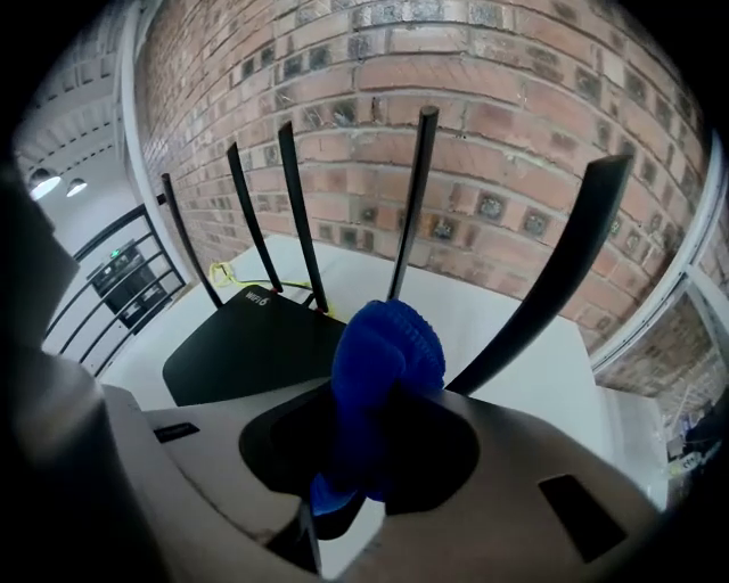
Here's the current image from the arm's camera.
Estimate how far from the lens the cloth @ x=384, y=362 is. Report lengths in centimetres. The depth is 9.1 cm.
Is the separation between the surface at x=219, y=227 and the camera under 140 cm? yep
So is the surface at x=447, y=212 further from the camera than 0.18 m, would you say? yep
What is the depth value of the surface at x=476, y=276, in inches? The camera is 12.7 in from the surface at x=476, y=276.
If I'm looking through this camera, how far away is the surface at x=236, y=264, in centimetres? Estimated at 37.3 cm.
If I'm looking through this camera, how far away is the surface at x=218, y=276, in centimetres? Roughly 33.7 cm.
